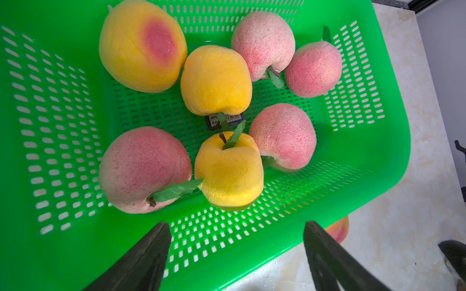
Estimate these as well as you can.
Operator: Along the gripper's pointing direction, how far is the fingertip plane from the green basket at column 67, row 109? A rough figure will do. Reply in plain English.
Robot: I'd say 0.07 metres.
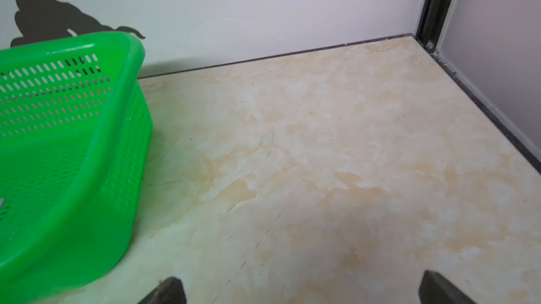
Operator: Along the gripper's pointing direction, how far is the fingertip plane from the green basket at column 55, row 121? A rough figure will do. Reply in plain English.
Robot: I'd say 0.23 metres.
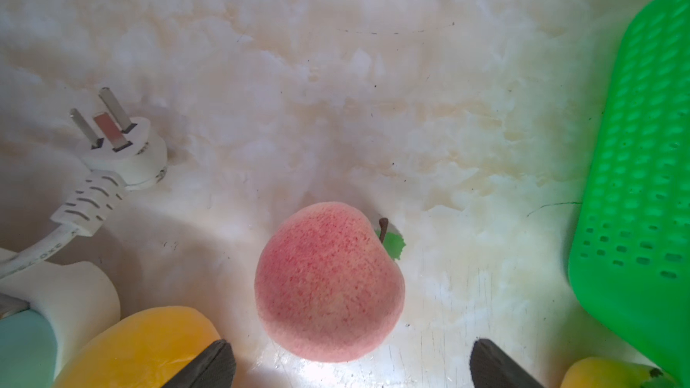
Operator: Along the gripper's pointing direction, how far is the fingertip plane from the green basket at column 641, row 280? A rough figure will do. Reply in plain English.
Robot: I'd say 0.03 metres.
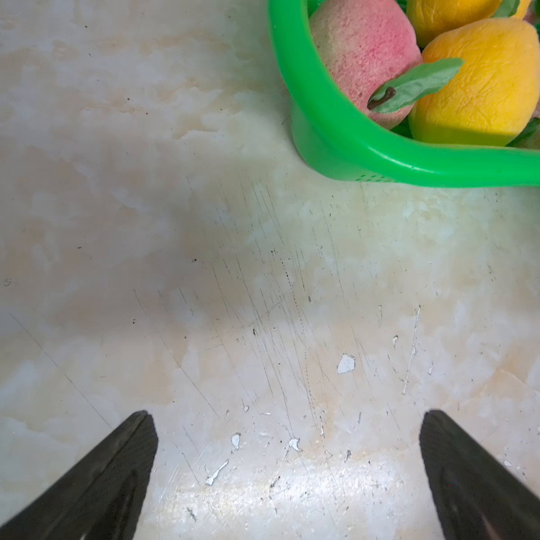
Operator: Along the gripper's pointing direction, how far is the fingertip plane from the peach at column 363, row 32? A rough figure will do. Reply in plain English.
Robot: I'd say 0.11 metres.
